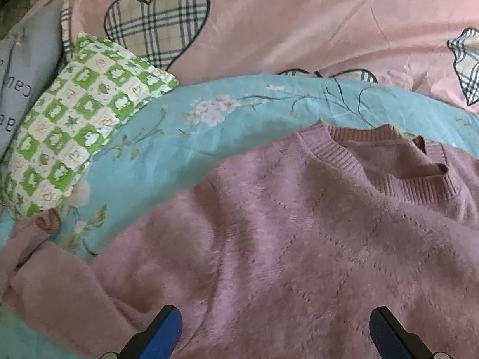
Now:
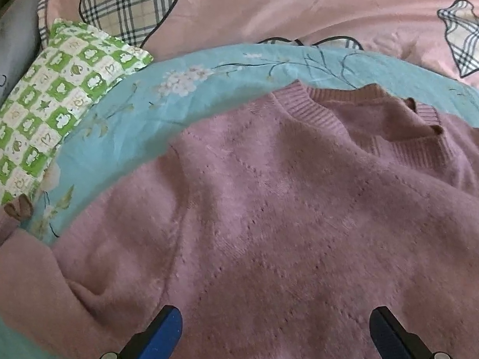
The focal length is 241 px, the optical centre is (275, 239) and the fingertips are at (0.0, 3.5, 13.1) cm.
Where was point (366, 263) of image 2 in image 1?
[377, 289]
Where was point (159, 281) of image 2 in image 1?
[203, 302]
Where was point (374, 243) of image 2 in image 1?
[384, 272]
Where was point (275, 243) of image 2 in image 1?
[302, 272]
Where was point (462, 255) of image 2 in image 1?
[459, 281]
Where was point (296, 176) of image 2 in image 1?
[320, 212]
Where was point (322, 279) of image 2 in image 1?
[341, 302]
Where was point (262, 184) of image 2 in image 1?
[291, 219]
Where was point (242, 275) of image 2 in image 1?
[275, 298]
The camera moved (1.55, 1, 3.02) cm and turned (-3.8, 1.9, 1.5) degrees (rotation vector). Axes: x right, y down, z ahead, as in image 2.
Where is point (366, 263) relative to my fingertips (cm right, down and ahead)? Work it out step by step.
Same point in image 1: (377, 289)
Lens distortion: small
Without the rotation = (377, 289) rotated by (3.8, -1.9, -1.5) degrees = (368, 269)
Shift in y = 269 - 263 = 6 px, too small to triangulate
Estimated depth: about 14.6 cm
Right of the camera: about 5.8 cm
Down from the camera: about 1.6 cm
Offset = (right, down, depth) - fingertips = (5.8, 1.6, 14.6) - (0.0, 3.5, 13.1) = (5.8, -1.9, 1.5) cm
Between the fingers? no
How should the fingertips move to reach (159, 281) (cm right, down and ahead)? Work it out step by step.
Same point in image 1: (203, 302)
Lens distortion: too large to triangulate
Estimated depth: about 13.8 cm
Right of the camera: about -7.4 cm
Down from the camera: about 2.6 cm
Offset = (right, down, depth) - fingertips = (-7.4, 2.6, 13.8) - (0.0, 3.5, 13.1) = (-7.4, -0.9, 0.7) cm
Between the fingers? no
